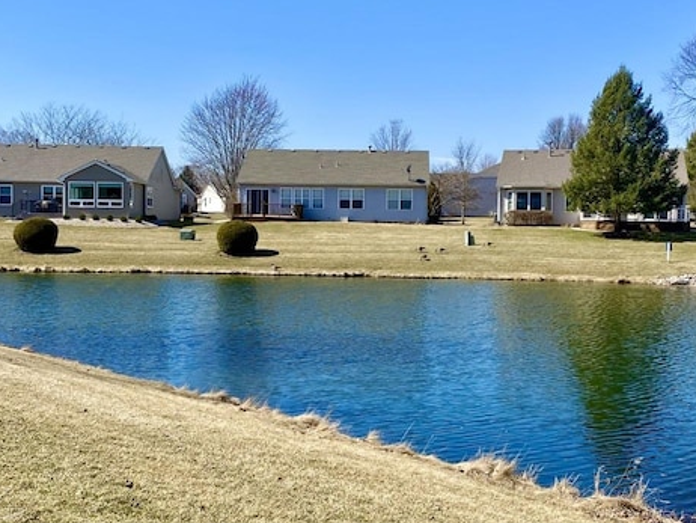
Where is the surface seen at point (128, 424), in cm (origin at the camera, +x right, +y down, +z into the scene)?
(-218, 162, 808)

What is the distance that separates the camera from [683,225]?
174 feet

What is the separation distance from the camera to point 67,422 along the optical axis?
7.57m

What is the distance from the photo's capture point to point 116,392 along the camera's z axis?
1051cm

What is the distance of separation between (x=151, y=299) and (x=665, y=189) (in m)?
33.8

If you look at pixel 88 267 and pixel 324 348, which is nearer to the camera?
pixel 324 348

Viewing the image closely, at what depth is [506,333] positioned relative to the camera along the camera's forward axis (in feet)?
69.8

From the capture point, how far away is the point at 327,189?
58.0m

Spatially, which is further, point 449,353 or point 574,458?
point 449,353

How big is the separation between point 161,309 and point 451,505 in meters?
18.8

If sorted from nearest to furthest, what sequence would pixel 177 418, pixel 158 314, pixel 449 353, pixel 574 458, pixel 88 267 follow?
pixel 177 418 → pixel 574 458 → pixel 449 353 → pixel 158 314 → pixel 88 267

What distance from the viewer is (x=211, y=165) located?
77.8 meters

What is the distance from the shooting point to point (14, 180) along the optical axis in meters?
57.0

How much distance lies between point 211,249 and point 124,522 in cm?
3685

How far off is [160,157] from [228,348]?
4433 cm

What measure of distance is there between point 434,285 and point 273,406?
70.2 feet

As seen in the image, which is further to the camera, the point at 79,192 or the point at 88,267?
the point at 79,192

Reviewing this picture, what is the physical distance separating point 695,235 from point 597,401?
4005cm

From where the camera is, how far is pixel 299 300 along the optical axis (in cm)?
2732

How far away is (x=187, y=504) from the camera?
5928 mm

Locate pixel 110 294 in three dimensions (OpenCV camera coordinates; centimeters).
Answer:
(-826, 115, 2826)

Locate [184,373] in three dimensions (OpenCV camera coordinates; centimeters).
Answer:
(-309, 211, 1536)

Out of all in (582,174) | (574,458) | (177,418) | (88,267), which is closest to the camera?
(177,418)
